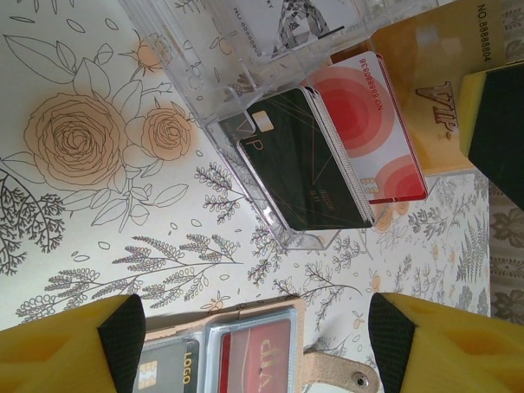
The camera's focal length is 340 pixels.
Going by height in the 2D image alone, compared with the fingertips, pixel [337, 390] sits lower.
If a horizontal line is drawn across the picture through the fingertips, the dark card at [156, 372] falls below it.
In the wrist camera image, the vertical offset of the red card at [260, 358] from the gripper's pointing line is 10.4 centimetres down.
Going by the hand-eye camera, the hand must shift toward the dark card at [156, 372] down.
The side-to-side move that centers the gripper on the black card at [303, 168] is 2.6 centimetres right.
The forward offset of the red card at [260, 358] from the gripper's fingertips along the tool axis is 6.2 centimetres.
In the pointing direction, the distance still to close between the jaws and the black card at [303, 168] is 9.6 centimetres.
